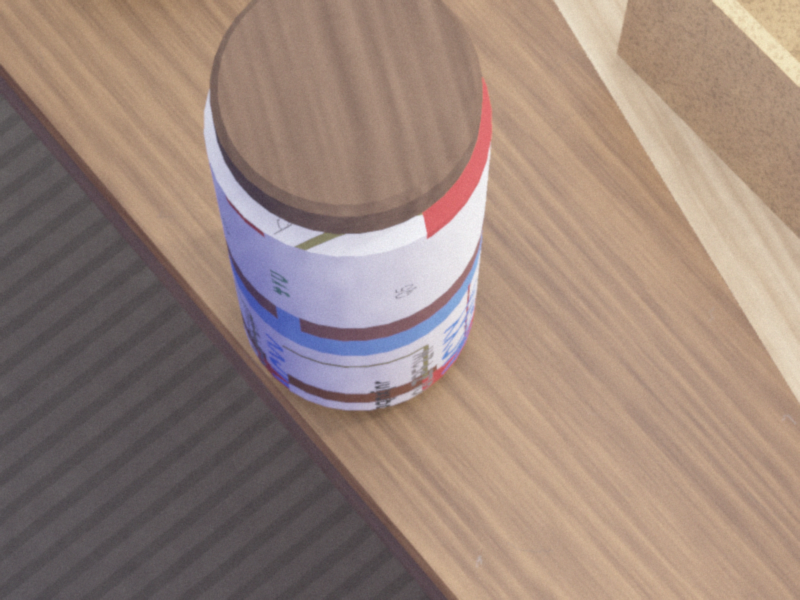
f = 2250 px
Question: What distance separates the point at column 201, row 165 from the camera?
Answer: The camera sees the point at column 201, row 165 at a depth of 0.651 metres.

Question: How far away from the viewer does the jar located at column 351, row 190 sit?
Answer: Measured from the camera, the jar located at column 351, row 190 is 0.487 metres away.

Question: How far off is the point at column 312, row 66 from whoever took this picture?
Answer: The point at column 312, row 66 has a depth from the camera of 0.497 metres.

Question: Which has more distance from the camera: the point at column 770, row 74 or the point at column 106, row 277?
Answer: Of the point at column 106, row 277 and the point at column 770, row 74, the more distant from the viewpoint is the point at column 106, row 277.

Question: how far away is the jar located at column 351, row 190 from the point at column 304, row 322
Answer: Measured point to point, the point at column 304, row 322 and the jar located at column 351, row 190 are 0.075 metres apart.

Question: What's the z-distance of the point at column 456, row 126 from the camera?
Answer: The camera depth at the point at column 456, row 126 is 0.492 metres.

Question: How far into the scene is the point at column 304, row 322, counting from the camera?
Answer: Looking through the camera, the point at column 304, row 322 is about 0.555 metres away.

